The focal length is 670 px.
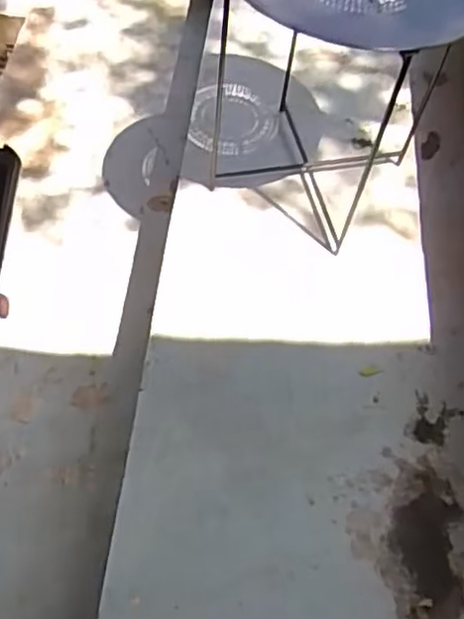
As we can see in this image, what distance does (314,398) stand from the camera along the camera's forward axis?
1.238 metres

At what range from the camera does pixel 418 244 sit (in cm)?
150.0

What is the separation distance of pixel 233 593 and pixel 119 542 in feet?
0.651

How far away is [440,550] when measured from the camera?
1114 mm

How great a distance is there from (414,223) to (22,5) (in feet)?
6.263

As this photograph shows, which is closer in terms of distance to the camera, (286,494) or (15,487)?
(286,494)

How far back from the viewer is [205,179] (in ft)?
5.050

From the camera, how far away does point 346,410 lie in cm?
123.2

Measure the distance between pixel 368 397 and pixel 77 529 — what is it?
2.133 feet

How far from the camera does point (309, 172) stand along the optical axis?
157.2cm

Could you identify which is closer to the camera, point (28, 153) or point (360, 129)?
point (360, 129)

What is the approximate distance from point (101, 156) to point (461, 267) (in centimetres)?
105.7

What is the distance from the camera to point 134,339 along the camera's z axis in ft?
5.303

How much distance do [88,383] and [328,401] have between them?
1.942 ft

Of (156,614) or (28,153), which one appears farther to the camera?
(28,153)

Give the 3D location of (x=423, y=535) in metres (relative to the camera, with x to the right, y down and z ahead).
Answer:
(0.317, 0.373, 1.123)

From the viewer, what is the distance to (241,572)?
1066 millimetres

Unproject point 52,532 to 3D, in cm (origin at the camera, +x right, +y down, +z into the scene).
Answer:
(-37.1, 45.9, 136.1)

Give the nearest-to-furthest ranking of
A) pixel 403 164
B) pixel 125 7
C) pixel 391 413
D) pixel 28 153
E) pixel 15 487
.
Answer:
pixel 391 413
pixel 15 487
pixel 403 164
pixel 28 153
pixel 125 7

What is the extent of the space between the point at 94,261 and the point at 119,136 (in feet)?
1.482

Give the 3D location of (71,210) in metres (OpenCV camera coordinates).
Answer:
(-0.446, -0.275, 1.828)

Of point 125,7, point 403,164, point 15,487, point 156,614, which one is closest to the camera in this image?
point 156,614

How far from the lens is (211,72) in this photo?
1797mm
